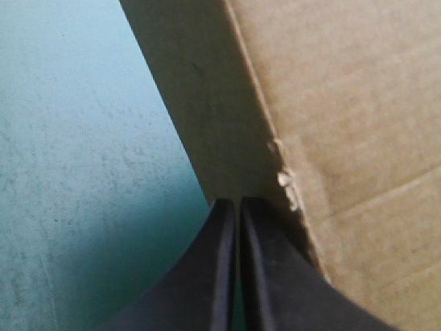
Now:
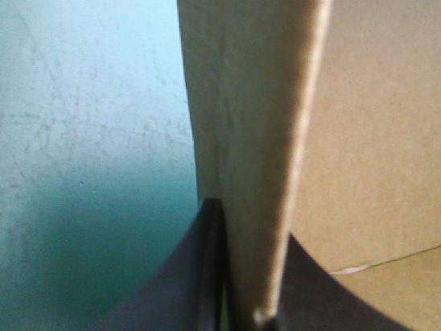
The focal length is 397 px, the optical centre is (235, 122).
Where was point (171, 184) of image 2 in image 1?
[140, 200]
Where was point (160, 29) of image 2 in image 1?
[95, 71]
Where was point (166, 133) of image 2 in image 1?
[124, 158]
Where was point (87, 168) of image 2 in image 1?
[58, 207]
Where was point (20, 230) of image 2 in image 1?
[9, 275]
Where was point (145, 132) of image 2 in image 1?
[104, 162]
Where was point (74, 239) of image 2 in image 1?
[61, 270]
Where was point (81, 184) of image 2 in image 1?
[56, 221]
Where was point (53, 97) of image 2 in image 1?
[10, 155]
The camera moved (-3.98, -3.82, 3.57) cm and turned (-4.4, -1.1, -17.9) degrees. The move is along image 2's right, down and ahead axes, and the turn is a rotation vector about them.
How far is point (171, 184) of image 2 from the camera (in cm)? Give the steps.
Same point in image 1: (140, 200)
Lens distortion: small
Corrected for the turn = (140, 200) rotated by (4.4, 1.1, 17.9) degrees = (134, 138)
Shift in y = 138 − 184 = -46 px
Pixels from centre = 138 − 122 = 16 px
Depth = (focal length × move down − pixels from centre × move ahead) ÷ shift = (397 × (-3.82) − 16 × 3.57) ÷ (-46) = (-1516.54 − 57.12) ÷ (-46) = -1573.66 ÷ (-46) = 34.2 cm
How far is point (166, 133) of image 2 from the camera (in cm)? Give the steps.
Same point in image 1: (124, 158)
Lens distortion: small
Corrected for the turn = (124, 158) rotated by (4.4, 1.1, 17.9) degrees = (131, 93)
Shift in y = 93 − 133 = -40 px
Pixels from centre = 93 − 122 = -29 px
Depth = (focal length × move down − pixels from centre × move ahead) ÷ shift = (397 × (-3.82) − (-29) × 3.57) ÷ (-40) = (-1516.54 − (-103.53)) ÷ (-40) = -1413.01 ÷ (-40) = 35.3 cm
